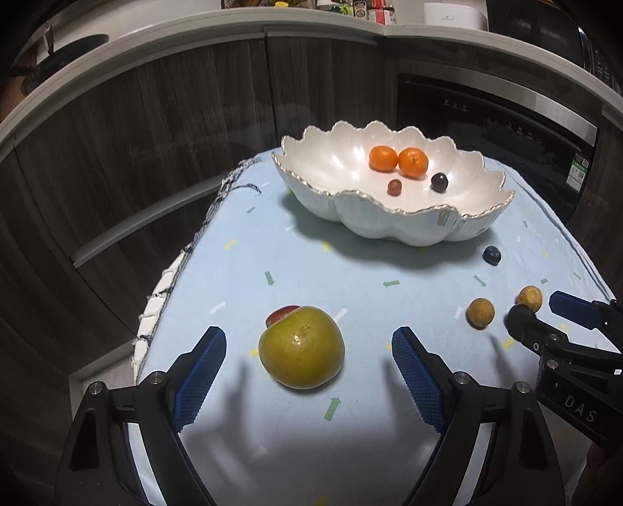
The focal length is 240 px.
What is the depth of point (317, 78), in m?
0.464
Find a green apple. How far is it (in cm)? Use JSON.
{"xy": [301, 348], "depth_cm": 11.3}
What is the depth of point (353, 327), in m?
0.165
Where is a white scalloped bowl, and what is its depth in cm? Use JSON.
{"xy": [409, 225], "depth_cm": 16.7}
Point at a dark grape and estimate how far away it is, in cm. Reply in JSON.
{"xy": [439, 181], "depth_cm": 27.8}
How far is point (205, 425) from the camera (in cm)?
11.5
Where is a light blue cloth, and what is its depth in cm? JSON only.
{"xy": [350, 280], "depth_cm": 19.7}
